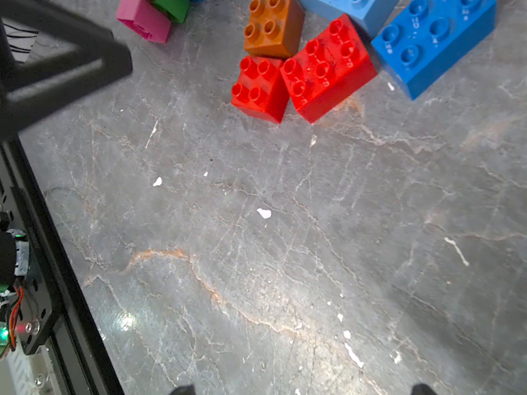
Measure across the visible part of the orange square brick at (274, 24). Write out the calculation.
Physical span ≈ 3.5 cm
Endpoints: (248, 22), (302, 27)
Span in the image = √((302 − 248)² + (27 − 22)²) = 54 px
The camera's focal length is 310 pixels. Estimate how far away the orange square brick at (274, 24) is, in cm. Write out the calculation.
Depth = focal length × physical span / span in the image = 310 × 3.5 / 54 = 20.1 cm
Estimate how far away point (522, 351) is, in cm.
13.4
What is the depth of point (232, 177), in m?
0.226
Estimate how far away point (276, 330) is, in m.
0.194
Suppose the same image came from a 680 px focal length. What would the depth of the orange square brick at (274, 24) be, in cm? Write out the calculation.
Depth = focal length × physical span / span in the image = 680 × 3.5 / 54 = 44.1 cm
